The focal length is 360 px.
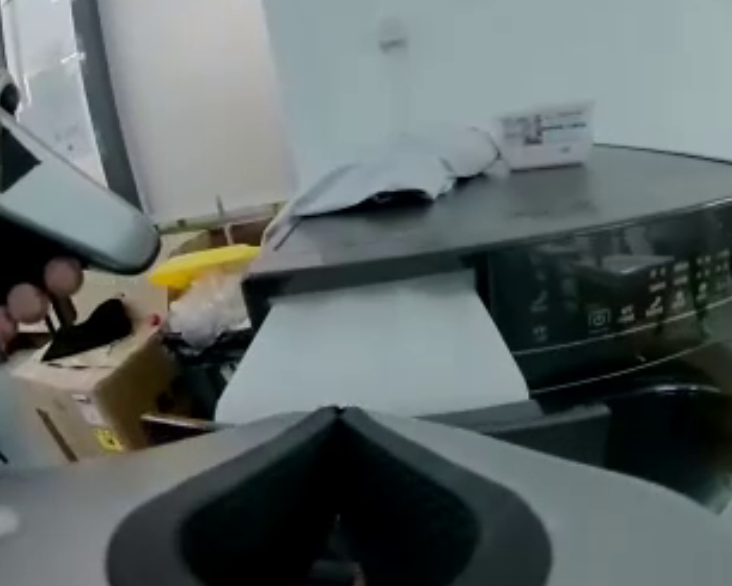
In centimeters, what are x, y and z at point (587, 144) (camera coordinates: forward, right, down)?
(44.4, 31.9, -19.9)

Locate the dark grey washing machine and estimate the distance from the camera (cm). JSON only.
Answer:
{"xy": [654, 269], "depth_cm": 24.9}

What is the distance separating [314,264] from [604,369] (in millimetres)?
262

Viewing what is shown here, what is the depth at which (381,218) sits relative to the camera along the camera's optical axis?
389 millimetres

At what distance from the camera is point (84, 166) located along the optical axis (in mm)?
1389

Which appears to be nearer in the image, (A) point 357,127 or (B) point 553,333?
(B) point 553,333

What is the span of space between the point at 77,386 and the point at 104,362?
108mm

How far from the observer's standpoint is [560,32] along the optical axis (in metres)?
0.824

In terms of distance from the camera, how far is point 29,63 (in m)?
1.162

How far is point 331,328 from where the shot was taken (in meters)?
0.255

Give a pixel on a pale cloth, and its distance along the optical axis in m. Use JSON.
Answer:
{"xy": [388, 173], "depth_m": 0.412}

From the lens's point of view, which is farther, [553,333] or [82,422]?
[82,422]

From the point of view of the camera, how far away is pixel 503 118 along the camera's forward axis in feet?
1.524

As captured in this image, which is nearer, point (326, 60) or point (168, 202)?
point (326, 60)

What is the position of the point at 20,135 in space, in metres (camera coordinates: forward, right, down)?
(0.093, -0.132, -0.056)

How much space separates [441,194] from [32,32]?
2.258 metres

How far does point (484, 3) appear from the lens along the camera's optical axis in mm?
810

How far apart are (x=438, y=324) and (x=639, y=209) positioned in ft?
0.634

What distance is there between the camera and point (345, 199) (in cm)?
43.3
